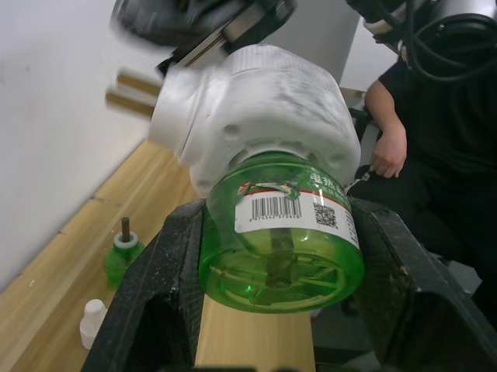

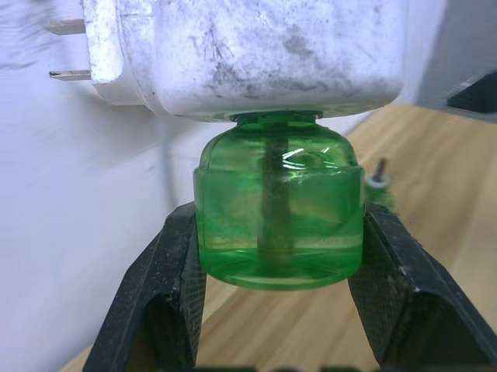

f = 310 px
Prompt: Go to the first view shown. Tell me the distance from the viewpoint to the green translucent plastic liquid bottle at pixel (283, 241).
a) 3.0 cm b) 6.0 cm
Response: b

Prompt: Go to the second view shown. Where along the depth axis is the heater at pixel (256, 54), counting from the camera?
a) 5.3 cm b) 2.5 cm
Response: a

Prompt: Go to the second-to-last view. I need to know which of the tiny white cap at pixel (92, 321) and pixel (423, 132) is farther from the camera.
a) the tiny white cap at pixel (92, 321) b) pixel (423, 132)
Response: b

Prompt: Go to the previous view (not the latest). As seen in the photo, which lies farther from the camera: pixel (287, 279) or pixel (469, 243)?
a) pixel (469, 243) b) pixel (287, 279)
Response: a

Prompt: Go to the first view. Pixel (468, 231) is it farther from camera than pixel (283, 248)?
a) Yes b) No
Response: a

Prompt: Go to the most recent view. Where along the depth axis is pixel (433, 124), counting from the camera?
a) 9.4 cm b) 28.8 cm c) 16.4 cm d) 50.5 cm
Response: d

